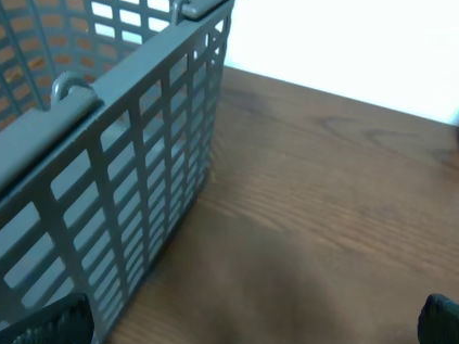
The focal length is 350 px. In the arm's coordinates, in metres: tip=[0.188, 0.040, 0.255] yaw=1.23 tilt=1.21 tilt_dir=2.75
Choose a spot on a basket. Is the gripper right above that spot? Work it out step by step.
Basket: pixel (41, 220)
Spot straight below the gripper: below the picture
Gap right in the picture: about -0.086 m
Gap up in the picture: about 0.052 m
Picture right, in the arm's axes = (cos(yaw), sin(yaw)) = (cos(1.23), sin(1.23)) = (0.334, 0.942)
Picture up, in the arm's axes = (-sin(yaw), cos(yaw)) = (-0.942, 0.334)
Move = gap right * picture right + gap up * picture up = -0.086 * (0.334, 0.942) + 0.052 * (-0.942, 0.334) = (-0.078, -0.064) m
Target = tip + move = (0.188, 0.040) + (-0.078, -0.064) = (0.110, -0.024) m
Distance to move = sqrt((-0.078)^2 + (-0.064)^2) = 0.101 m
Lined up (within 0.02 m)? 0.101 >= 0.02, so no
